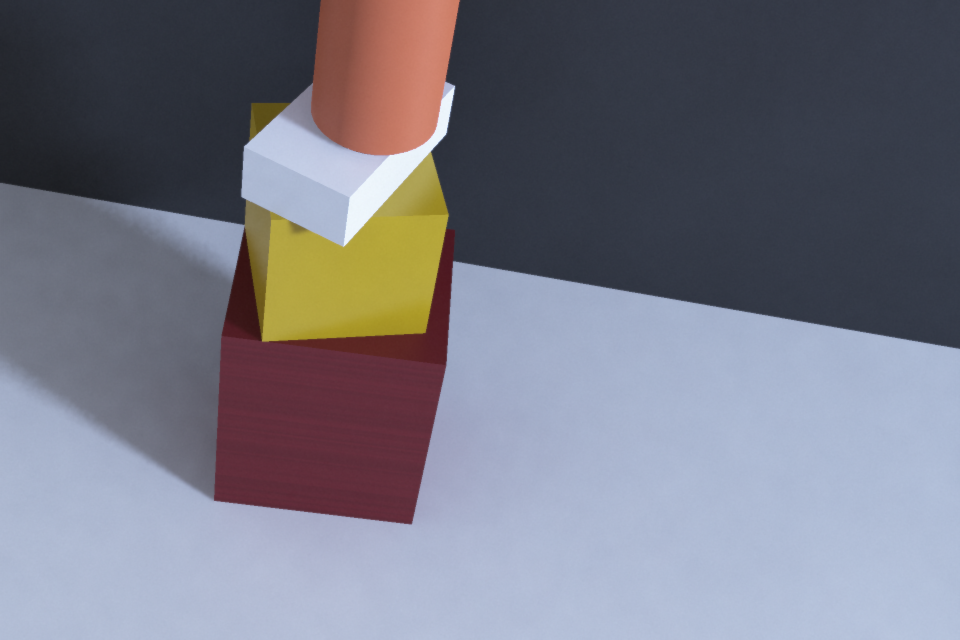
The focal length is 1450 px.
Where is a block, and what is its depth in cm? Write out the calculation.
Pixel: (328, 411)
Edge pixels: (220, 363), (443, 377)
Span in pixels = sqrt((443 - 220)**2 + (377 - 363)**2) = 223 px
Physical span ~ 6.9 cm
Distance from the camera = focal length * physical span / span in pixels = 1450 * 6.9 / 223 = 44.9 cm
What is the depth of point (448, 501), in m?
0.51
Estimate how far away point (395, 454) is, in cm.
47.6
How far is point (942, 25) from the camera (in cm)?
49.7
